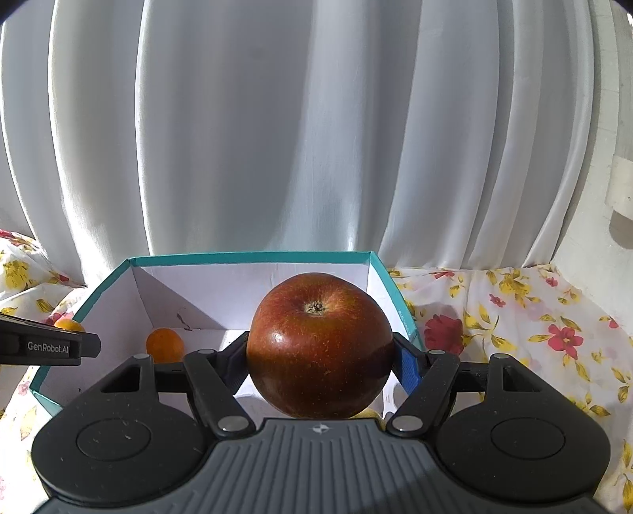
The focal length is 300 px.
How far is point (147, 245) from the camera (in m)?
0.383
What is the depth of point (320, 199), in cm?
38.4
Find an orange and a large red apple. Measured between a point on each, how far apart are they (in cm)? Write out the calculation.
Orange: pixel (163, 343), depth ≈ 27.8 cm
Large red apple: pixel (319, 346), depth ≈ 9.6 cm
Difference across the image ≈ 17.8 cm
Depth difference = 27.8 - 9.6 = 18.2 cm
Straight-line distance = √(difference across the image² + depth difference²) = √(17.8² + 18.2²) = 25.5 cm
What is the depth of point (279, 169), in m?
0.361
